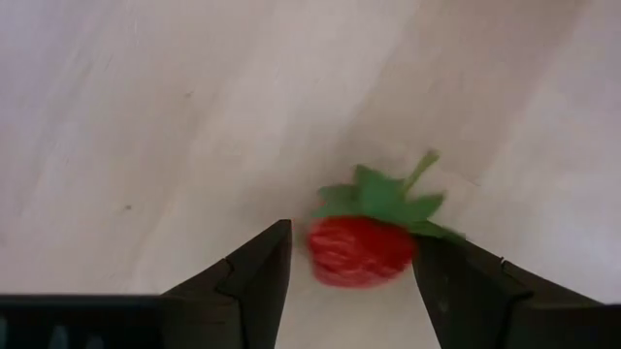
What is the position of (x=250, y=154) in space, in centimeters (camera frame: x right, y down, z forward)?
(-2.2, -0.8, 10.9)

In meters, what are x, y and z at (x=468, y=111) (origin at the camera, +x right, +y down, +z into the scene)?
(0.052, -0.022, 0.104)

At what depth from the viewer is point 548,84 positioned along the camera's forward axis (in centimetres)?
10.2

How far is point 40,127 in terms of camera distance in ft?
0.37

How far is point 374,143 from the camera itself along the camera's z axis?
4.21 inches

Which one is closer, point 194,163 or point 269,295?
point 269,295

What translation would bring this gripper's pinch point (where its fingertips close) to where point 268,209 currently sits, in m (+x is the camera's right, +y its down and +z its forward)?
(-0.026, -0.008, 0.001)

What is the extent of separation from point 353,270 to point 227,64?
0.08m

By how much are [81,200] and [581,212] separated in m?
0.17

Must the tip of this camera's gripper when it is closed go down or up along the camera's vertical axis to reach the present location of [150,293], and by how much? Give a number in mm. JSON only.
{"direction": "down", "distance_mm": 23}

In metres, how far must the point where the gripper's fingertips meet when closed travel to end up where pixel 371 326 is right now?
0.04

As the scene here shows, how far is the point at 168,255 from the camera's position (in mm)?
113

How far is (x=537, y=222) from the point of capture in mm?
105

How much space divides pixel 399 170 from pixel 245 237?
0.191 ft

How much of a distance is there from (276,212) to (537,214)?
0.291ft

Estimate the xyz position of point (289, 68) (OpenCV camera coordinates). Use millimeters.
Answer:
(-8, -37, 107)

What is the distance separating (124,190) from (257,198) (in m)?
0.05

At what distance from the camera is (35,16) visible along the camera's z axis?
11.0 cm

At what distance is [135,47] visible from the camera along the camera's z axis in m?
0.11

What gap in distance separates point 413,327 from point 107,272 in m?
0.11

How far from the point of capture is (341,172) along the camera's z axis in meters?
0.11

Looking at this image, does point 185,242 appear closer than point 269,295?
No

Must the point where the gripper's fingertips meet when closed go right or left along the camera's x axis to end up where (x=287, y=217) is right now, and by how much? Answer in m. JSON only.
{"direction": "left", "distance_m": 0.019}

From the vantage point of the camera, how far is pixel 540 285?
0.06m
